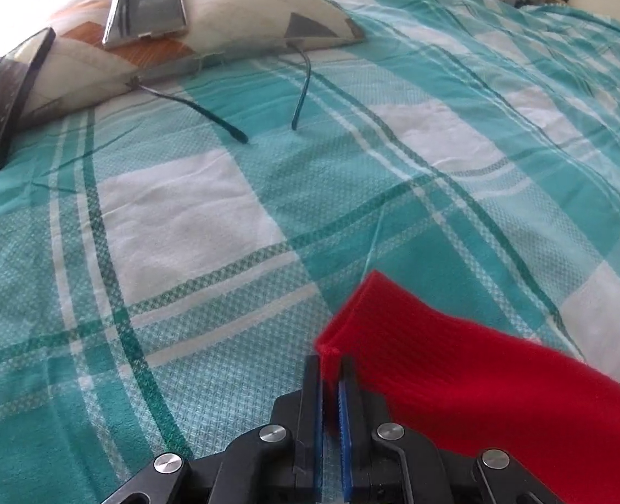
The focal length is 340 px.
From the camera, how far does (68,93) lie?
0.201 meters

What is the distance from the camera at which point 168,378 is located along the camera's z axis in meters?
0.108

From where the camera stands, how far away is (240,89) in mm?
228

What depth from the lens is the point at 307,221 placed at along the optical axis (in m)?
0.155

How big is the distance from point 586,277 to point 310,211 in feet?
0.534

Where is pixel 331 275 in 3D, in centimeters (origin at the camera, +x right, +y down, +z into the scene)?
(0.9, 1.0, 14.2)

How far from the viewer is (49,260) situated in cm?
12.2

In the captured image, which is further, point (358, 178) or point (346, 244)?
point (358, 178)

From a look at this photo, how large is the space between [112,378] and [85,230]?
0.074m

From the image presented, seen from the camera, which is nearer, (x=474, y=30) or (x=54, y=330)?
(x=54, y=330)

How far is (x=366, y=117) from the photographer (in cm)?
21.0

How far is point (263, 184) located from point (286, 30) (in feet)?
0.692

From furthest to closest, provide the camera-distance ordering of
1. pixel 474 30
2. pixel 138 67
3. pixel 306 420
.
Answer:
pixel 474 30 > pixel 138 67 > pixel 306 420

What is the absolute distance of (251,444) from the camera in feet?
0.215

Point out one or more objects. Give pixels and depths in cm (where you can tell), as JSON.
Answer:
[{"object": "dark phone", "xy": [1, 111]}, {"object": "patterned pillow", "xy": [232, 17], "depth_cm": 25.3}, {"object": "bedspread", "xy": [166, 243], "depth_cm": 13.9}]

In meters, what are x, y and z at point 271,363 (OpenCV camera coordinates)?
(-0.015, 0.040, 0.119)

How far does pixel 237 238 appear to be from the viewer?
14.5 centimetres

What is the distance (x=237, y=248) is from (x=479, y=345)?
108 millimetres
